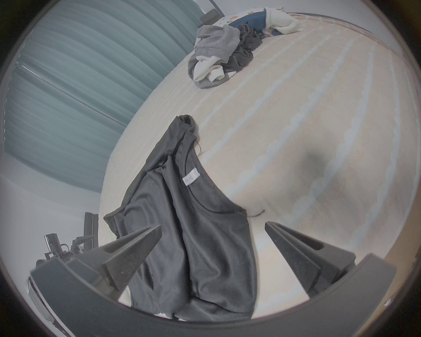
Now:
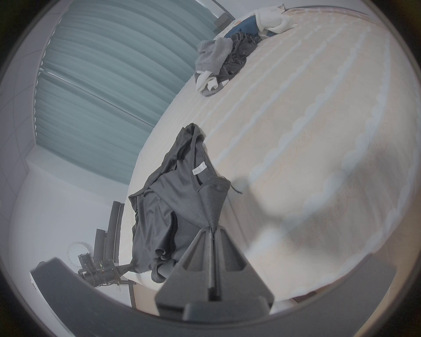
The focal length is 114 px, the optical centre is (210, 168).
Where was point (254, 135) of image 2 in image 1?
[303, 140]
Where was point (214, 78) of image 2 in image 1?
[219, 67]
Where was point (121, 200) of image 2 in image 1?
[93, 210]
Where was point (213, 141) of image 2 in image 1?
[237, 144]
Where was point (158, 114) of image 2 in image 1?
[132, 112]
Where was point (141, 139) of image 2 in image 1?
[113, 141]
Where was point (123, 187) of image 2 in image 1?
[95, 196]
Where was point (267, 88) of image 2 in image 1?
[299, 87]
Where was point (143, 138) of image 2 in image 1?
[115, 140]
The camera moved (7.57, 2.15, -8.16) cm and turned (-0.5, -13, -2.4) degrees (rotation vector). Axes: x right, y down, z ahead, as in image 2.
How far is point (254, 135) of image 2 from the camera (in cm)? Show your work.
Same point in image 1: (303, 140)
Lens distortion: too large to triangulate
Estimated depth ≈ 17.0 cm
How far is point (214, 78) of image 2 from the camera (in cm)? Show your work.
Same point in image 1: (219, 67)
Lens distortion: too large to triangulate
Estimated depth ≈ 30.1 cm
